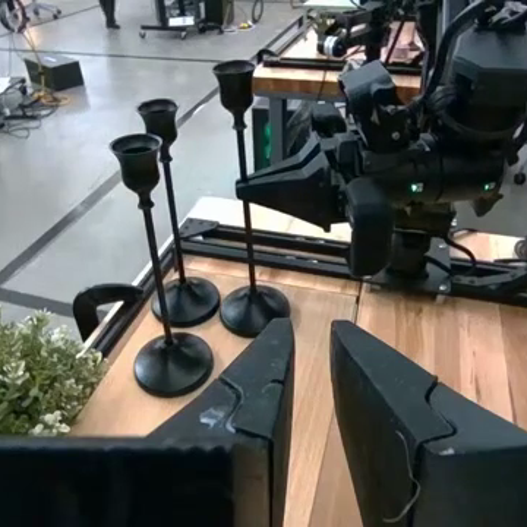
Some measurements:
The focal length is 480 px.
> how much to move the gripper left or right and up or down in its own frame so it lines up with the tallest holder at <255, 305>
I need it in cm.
left: 2.5 centimeters / down: 13.4 centimeters
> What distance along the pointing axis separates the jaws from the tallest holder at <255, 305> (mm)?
319 millimeters
